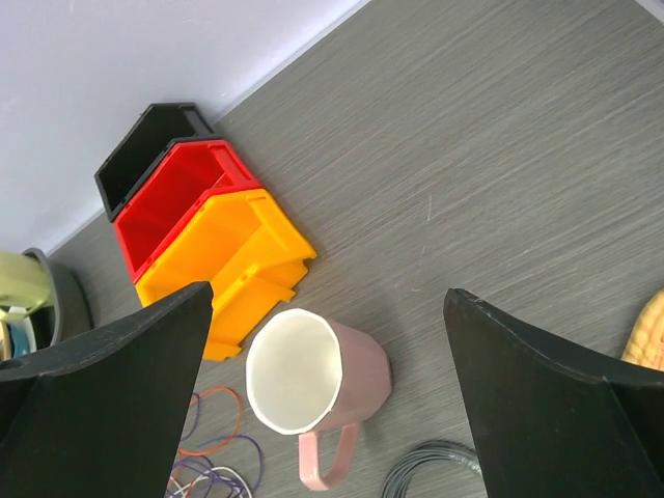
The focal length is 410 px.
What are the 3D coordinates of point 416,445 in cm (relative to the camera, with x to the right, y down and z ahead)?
(6.8, 16.0, 32.9)

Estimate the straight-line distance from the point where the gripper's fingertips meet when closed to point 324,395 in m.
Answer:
0.213

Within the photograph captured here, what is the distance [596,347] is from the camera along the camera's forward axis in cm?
28.8

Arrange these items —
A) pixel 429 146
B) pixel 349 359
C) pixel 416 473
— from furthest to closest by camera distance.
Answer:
1. pixel 429 146
2. pixel 416 473
3. pixel 349 359

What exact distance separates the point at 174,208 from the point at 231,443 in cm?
30.3

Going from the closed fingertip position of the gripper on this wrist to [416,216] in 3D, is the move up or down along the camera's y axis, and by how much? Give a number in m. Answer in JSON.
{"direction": "up", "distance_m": 0.049}

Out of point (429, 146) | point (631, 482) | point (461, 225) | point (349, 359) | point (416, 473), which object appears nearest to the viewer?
point (631, 482)

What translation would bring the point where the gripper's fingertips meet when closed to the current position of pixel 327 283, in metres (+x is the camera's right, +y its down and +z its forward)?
(-0.004, 0.019, 0.275)

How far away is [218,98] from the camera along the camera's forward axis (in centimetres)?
63.1

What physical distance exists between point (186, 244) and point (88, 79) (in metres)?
0.300

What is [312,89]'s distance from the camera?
0.533 meters

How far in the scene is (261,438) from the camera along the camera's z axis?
0.405m

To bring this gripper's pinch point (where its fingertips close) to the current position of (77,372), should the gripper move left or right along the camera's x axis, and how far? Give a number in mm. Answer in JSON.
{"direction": "left", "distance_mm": 43}

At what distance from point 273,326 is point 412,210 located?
184 mm

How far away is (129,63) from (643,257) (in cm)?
62.0

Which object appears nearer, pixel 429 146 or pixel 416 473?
pixel 416 473

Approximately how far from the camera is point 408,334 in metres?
0.362

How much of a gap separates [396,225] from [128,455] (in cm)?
34.0

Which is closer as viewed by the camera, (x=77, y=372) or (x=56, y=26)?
(x=77, y=372)

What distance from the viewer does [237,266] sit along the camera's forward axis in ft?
1.622

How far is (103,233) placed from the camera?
688 mm

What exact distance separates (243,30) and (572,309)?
524 mm

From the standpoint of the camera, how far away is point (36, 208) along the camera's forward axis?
2.328 feet

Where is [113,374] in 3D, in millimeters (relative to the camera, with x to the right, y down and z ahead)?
(-46, 26, 84)

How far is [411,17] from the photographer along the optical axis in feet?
1.589

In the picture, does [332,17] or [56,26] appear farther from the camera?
[332,17]

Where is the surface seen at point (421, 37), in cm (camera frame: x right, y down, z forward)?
(10.2, -24.3, 46.6)
